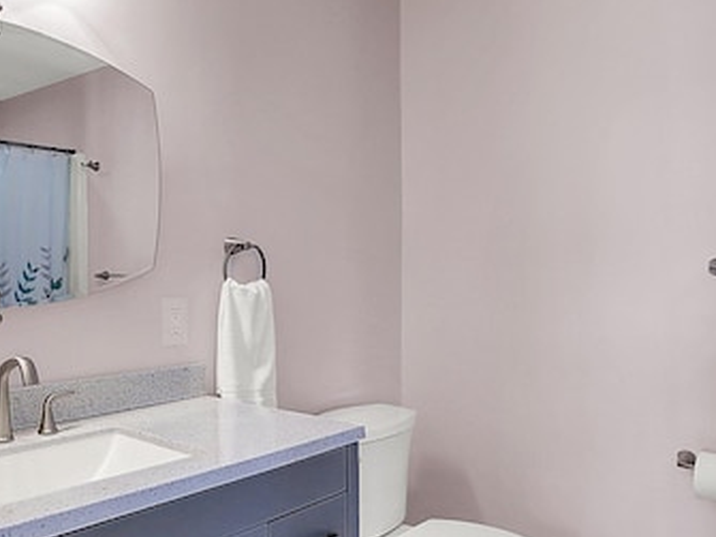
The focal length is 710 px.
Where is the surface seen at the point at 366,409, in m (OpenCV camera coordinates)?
(0.02, 0.46, 2.32)

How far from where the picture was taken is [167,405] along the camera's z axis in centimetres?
179

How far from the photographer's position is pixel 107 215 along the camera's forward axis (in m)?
1.69

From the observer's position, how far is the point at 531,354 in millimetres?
2509

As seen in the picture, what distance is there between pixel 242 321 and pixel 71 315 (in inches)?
19.7

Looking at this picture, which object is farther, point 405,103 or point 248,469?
point 405,103

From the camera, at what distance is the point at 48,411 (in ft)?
4.80

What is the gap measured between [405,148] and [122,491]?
199cm

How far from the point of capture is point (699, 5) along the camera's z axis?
224cm

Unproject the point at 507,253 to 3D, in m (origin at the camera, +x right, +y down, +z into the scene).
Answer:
(0.51, -0.05, 2.57)

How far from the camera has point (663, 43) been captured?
2296mm

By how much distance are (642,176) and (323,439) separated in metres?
1.43

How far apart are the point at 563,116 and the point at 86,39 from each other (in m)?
1.55

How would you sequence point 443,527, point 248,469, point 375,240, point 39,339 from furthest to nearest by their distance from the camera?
1. point 375,240
2. point 443,527
3. point 39,339
4. point 248,469

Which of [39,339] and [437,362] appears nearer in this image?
[39,339]

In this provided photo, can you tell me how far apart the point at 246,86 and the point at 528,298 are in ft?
3.90

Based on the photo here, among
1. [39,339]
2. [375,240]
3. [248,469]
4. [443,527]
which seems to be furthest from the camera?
[375,240]

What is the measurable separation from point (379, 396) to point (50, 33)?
5.52 feet

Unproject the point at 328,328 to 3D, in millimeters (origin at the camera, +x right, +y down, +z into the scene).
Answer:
(-109, 204, 2424)

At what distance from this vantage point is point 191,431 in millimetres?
1503

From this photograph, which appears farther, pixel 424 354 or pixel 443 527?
pixel 424 354

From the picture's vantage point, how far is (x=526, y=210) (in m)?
2.53

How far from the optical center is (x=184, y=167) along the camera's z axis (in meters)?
1.92
